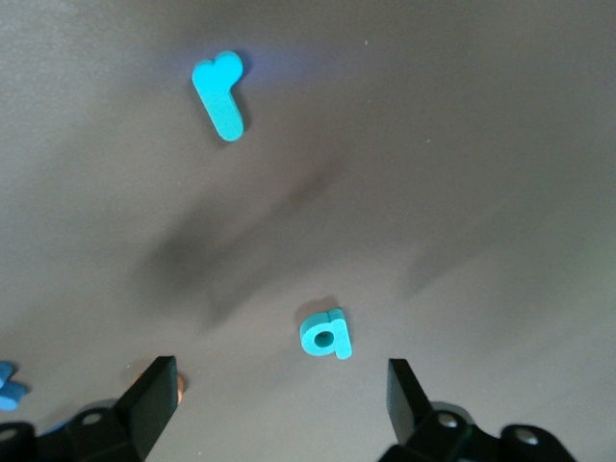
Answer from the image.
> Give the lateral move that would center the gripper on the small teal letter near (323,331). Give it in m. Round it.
right 0.02
